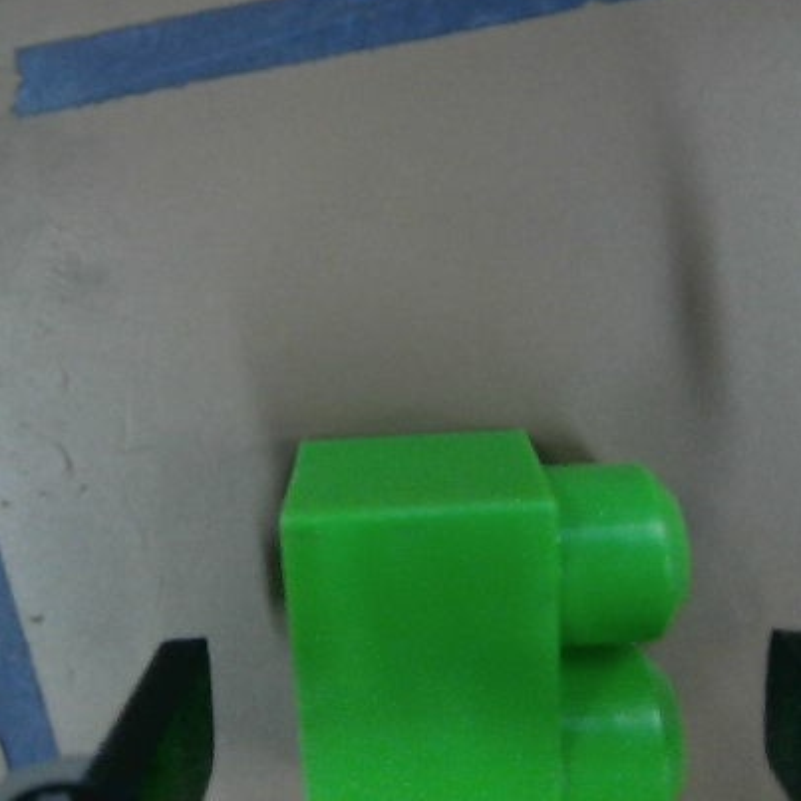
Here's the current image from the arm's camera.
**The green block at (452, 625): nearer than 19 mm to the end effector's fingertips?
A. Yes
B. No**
B. No

